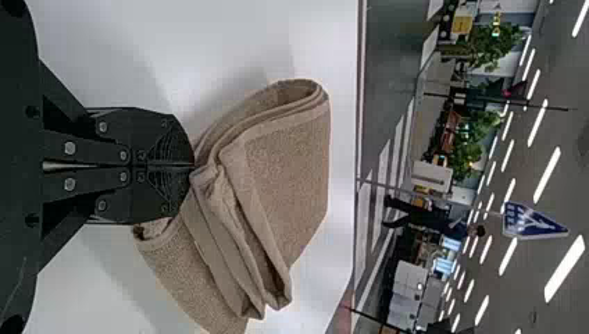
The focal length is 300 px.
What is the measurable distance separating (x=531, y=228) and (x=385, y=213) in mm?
3637

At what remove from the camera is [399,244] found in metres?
9.080

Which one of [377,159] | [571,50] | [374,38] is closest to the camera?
[374,38]

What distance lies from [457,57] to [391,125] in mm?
4267

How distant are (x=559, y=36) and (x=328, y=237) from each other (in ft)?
32.962

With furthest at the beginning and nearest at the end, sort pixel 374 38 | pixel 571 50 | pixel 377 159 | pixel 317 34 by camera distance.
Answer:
pixel 571 50 → pixel 377 159 → pixel 374 38 → pixel 317 34

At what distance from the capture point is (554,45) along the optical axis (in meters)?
7.540

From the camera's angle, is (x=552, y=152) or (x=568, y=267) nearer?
(x=568, y=267)

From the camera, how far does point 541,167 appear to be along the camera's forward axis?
632.8 centimetres

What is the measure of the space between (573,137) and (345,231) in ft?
21.057

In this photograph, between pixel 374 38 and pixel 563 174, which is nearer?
pixel 374 38

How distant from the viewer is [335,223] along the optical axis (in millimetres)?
601

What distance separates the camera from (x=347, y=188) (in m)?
0.615

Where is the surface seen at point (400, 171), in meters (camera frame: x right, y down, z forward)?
(2.395, 0.137, 6.787)

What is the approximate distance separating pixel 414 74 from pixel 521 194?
170.80 inches

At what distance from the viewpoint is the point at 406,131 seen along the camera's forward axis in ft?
20.615

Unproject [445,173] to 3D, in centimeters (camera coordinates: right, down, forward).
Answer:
(368.4, 18.3, 733.2)

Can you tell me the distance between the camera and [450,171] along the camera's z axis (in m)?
7.292

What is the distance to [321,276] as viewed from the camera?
0.609 metres

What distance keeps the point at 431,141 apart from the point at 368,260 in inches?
285.97

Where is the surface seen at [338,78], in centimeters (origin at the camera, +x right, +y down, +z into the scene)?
(6.6, -13.2, 45.5)

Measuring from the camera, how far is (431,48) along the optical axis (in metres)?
7.032

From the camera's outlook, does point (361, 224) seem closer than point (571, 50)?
Yes
